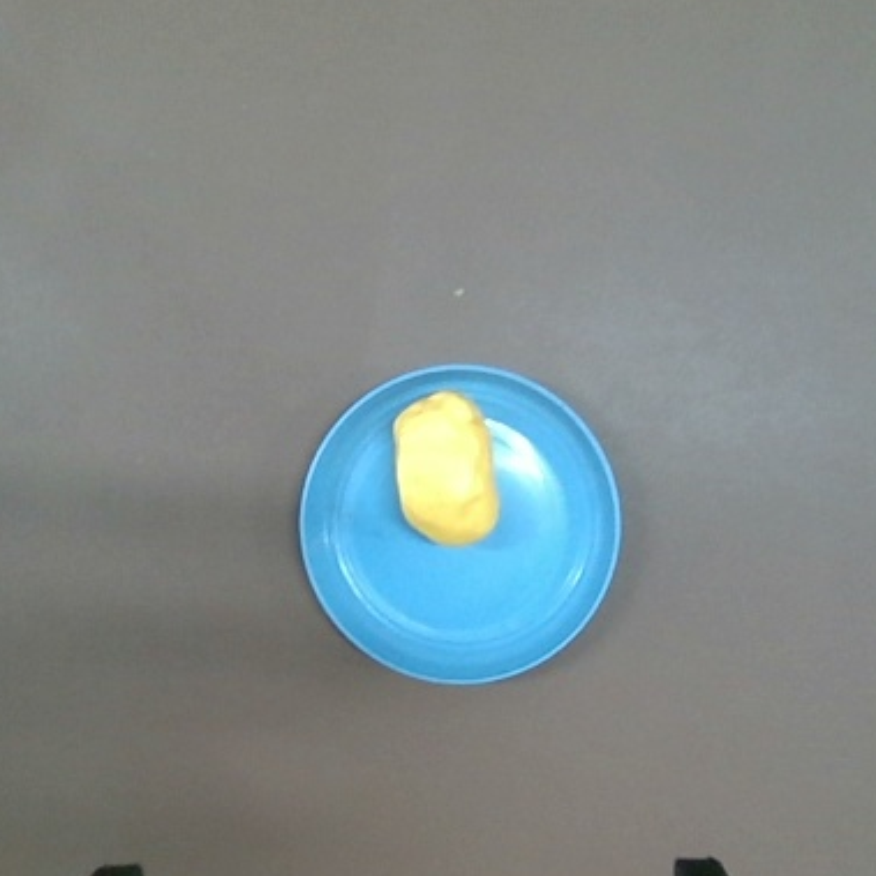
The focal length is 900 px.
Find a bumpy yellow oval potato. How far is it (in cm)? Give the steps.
Position in the image: (447, 468)
Endpoints: (435, 394), (455, 543)
Apparent size = √((455 − 435)² + (543 − 394)²) = 150 px
Actual size ≈ 8.7 cm
Distance from the camera = focal length × actual size ÷ apparent size = 900 × 8.7 ÷ 150 = 52.2 cm
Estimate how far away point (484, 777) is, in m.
0.590
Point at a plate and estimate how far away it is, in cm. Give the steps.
Position in the image: (481, 611)
Endpoints: (301, 524), (620, 524)
Apparent size = 620 − 301 = 319 px
Actual size ≈ 19.7 cm
Distance from the camera = focal length × actual size ÷ apparent size = 900 × 19.7 ÷ 319 = 55.6 cm
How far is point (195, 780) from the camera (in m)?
0.600
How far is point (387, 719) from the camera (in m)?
0.589
